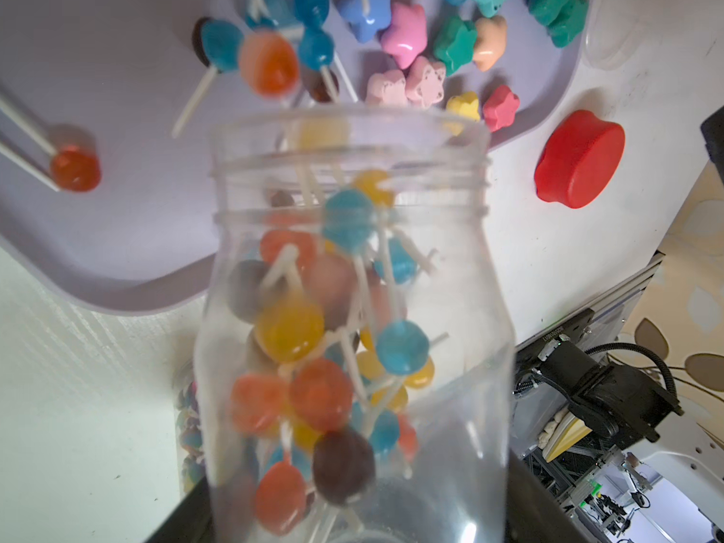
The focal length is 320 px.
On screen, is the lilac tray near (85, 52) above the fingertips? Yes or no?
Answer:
yes
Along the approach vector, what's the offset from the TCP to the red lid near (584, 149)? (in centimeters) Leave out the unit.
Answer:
19.3
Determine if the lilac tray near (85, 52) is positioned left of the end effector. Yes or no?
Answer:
yes
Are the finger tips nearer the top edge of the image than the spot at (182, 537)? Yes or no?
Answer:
yes
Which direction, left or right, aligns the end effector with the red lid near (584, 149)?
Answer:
right
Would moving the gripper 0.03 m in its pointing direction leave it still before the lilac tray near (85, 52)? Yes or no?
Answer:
yes
